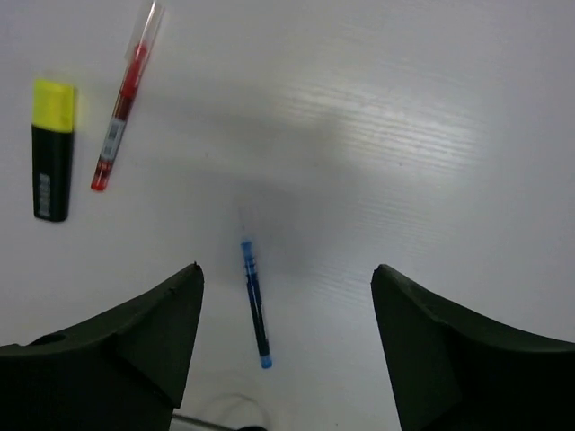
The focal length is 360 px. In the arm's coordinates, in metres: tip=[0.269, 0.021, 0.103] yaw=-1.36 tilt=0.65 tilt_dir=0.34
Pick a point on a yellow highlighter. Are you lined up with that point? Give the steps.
Yellow highlighter: at (53, 148)
Where the gripper would land if it went straight down: (304, 215)
Error right in the image ≈ -0.181 m
Error up in the image ≈ 0.051 m
Image right, in the arm's axes = (cos(yaw), sin(yaw)) = (cos(-1.36), sin(-1.36)) = (0.209, -0.978)
Image up, in the arm's axes = (-sin(yaw), cos(yaw)) = (0.978, 0.209)
Move = error right · image right + error up · image up = -0.181 · (0.209, -0.978) + 0.051 · (0.978, 0.209) = (0.012, 0.188) m
Goal = tip + move = (0.269, 0.021) + (0.012, 0.188) = (0.281, 0.209) m
Length of the move = √(0.012² + 0.188²) = 0.188 m
Lined up (within 0.02 m)? 0.188 ≥ 0.02, so no
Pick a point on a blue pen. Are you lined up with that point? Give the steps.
Blue pen: at (256, 301)
Where the gripper would land if it went straight down: (304, 215)
Error right in the image ≈ -0.039 m
Error up in the image ≈ -0.070 m
Image right, in the arm's axes = (cos(yaw), sin(yaw)) = (cos(-1.36), sin(-1.36)) = (0.209, -0.978)
Image up, in the arm's axes = (-sin(yaw), cos(yaw)) = (0.978, 0.209)
Move = error right · image right + error up · image up = -0.039 · (0.209, -0.978) + (-0.070) · (0.978, 0.209) = (-0.077, 0.024) m
Goal = tip + move = (0.269, 0.021) + (-0.077, 0.024) = (0.192, 0.045) m
Length of the move = √((-0.077)² + 0.024²) = 0.081 m
Lined up (within 0.02 m)? 0.081 ≥ 0.02, so no
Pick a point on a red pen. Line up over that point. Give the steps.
Red pen: at (121, 100)
Where the gripper would land if it went straight down: (304, 215)
Error right in the image ≈ -0.130 m
Error up in the image ≈ 0.084 m
Image right, in the arm's axes = (cos(yaw), sin(yaw)) = (cos(-1.36), sin(-1.36)) = (0.209, -0.978)
Image up, in the arm's axes = (-sin(yaw), cos(yaw)) = (0.978, 0.209)
Move = error right · image right + error up · image up = -0.130 · (0.209, -0.978) + 0.084 · (0.978, 0.209) = (0.055, 0.145) m
Goal = tip + move = (0.269, 0.021) + (0.055, 0.145) = (0.324, 0.166) m
Length of the move = √(0.055² + 0.145²) = 0.155 m
Lined up before the move (within 0.02 m)? 0.155 ≥ 0.02, so no
